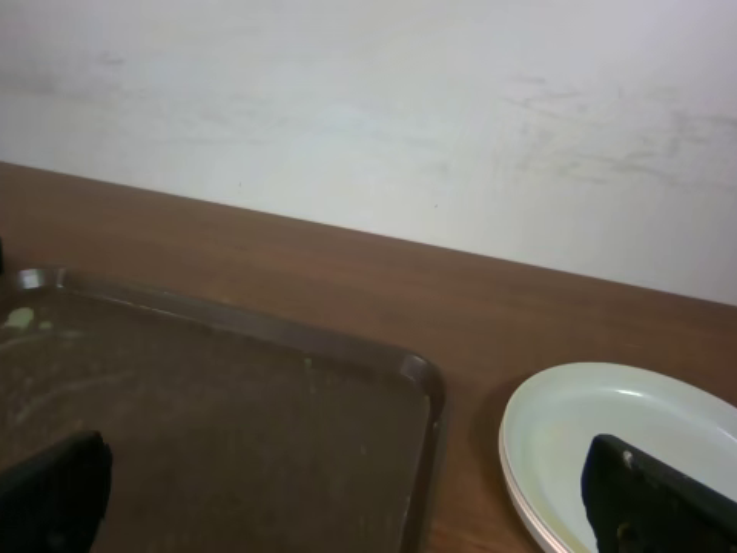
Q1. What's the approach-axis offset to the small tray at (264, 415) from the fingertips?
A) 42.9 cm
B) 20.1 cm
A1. B)

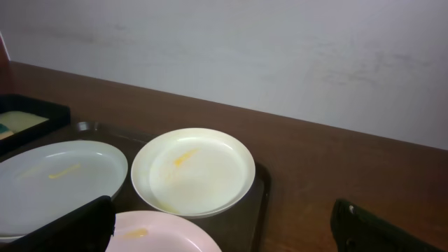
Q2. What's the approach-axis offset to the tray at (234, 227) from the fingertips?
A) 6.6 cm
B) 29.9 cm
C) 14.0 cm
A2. C)

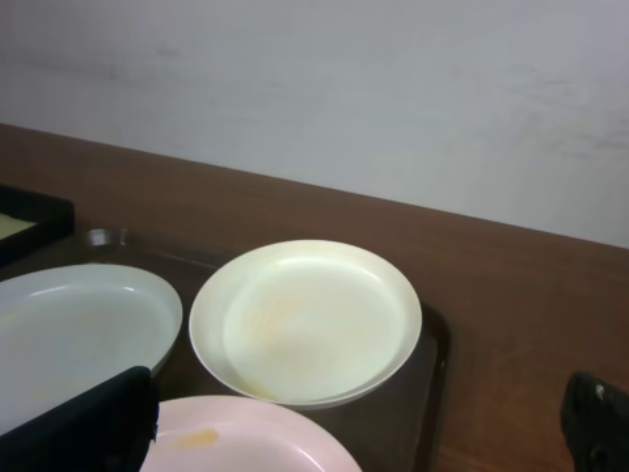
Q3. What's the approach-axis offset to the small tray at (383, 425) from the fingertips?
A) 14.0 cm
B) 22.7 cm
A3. A)

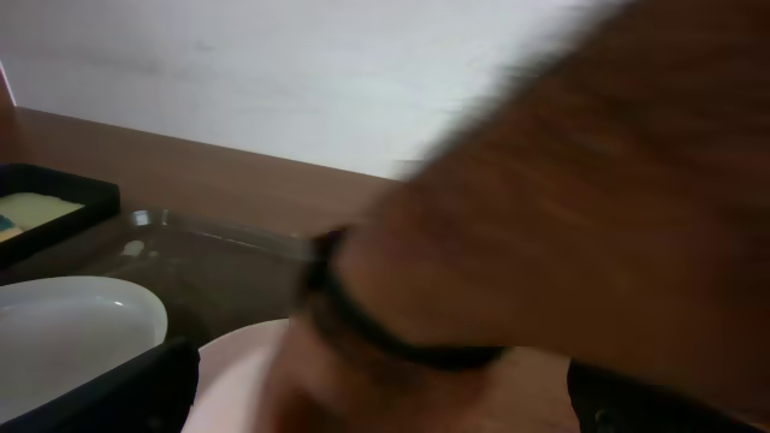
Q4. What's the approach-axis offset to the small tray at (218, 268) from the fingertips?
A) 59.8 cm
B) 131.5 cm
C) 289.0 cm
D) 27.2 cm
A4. D)

